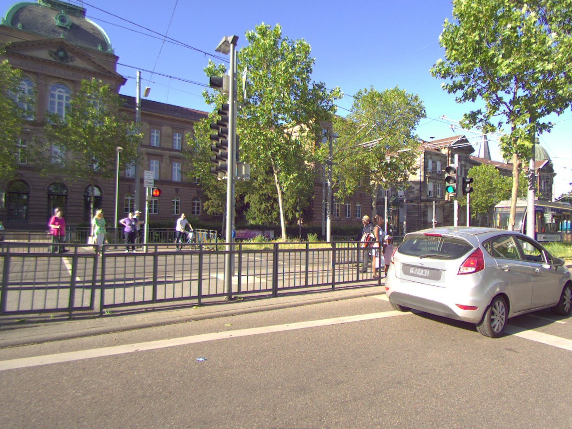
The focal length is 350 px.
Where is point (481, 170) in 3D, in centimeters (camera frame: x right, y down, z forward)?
(3415, -742, 6053)

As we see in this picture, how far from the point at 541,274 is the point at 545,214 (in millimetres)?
29187

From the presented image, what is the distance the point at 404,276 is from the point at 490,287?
109cm

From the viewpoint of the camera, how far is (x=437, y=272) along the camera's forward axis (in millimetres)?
4524

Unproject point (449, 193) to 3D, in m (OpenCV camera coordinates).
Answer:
(4.74, -0.58, 10.06)

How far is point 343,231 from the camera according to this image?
3804 centimetres

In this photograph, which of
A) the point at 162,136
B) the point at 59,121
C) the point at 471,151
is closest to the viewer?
the point at 59,121

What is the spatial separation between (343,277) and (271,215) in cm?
3522

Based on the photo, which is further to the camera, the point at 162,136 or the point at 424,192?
the point at 424,192

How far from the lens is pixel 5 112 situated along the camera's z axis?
20890 millimetres

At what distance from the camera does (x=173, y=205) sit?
52.3 metres

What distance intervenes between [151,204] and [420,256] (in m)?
50.4

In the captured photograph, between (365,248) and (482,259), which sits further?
(365,248)

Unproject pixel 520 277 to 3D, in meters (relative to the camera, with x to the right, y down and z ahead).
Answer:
(3.47, 0.90, 5.08)

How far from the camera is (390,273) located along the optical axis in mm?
4903

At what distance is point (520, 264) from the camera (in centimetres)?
515

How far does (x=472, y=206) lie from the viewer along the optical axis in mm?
60459

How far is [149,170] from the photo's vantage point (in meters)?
53.8

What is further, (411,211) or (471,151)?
(471,151)

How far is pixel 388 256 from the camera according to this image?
5.10 metres

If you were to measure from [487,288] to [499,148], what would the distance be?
11802mm

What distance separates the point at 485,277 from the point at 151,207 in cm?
5094

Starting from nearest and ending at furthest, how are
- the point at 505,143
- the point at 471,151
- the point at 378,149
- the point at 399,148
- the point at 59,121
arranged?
the point at 505,143 → the point at 59,121 → the point at 399,148 → the point at 378,149 → the point at 471,151
